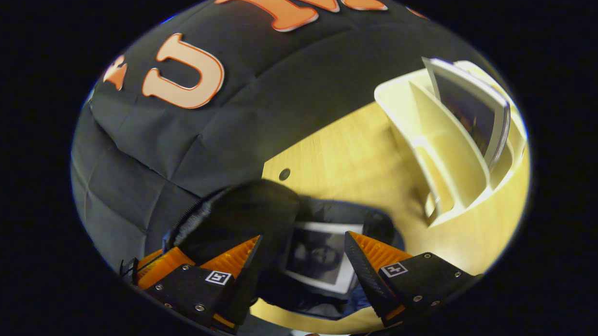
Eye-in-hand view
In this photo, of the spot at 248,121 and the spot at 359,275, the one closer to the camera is the spot at 359,275.
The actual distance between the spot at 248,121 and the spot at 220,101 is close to 12.7 cm.
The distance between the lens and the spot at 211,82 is 32.9 cm.
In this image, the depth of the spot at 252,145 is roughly 59.0 cm.
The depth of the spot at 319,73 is 34.9 cm.
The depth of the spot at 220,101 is 40.0 cm.
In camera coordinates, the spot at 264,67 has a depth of 32.0 cm.
